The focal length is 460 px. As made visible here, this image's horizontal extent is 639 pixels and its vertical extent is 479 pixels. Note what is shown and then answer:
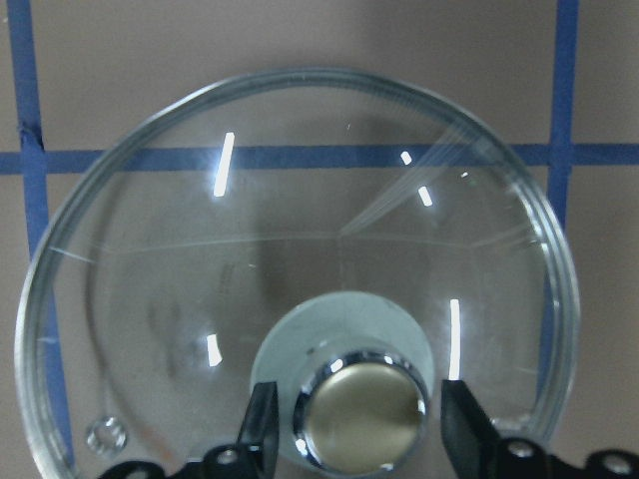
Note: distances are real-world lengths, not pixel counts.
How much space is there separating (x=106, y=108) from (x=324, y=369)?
14.8cm

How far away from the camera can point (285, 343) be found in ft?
0.549

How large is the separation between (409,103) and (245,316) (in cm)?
12.4

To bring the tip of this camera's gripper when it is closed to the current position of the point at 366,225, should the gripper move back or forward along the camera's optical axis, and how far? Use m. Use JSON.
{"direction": "forward", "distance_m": 0.054}

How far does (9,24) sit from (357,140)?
0.156m

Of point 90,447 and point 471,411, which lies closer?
point 471,411

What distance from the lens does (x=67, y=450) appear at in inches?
8.83

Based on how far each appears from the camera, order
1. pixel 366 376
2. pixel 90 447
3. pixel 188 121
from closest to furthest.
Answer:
pixel 366 376 → pixel 188 121 → pixel 90 447

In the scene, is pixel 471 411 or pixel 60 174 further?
pixel 60 174

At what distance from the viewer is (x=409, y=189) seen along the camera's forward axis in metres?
0.213

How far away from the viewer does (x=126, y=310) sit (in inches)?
8.47

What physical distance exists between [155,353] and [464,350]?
0.490 ft

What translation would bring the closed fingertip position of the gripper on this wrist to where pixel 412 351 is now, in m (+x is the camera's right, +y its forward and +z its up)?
(0.022, 0.015, 0.016)

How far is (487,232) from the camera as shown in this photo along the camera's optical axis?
0.218m

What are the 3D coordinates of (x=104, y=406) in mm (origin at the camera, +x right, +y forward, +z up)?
(-106, 222, -81)

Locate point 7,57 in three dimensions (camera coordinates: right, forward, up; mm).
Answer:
(-135, 196, 78)

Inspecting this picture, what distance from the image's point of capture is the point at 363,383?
5.81 inches

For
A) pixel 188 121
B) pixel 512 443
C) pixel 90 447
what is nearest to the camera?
pixel 512 443

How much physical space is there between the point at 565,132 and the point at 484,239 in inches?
2.42

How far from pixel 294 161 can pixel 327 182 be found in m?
0.018

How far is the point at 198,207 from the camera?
0.209 meters

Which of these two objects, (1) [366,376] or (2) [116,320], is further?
(2) [116,320]

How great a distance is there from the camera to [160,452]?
22.7 centimetres

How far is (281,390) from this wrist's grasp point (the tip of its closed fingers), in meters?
0.027

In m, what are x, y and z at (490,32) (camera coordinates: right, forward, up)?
(0.074, 0.204, 0.092)

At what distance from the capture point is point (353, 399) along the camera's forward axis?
0.485ft

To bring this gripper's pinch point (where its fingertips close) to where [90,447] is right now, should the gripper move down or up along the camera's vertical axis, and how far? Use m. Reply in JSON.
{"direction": "down", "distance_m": 0.044}
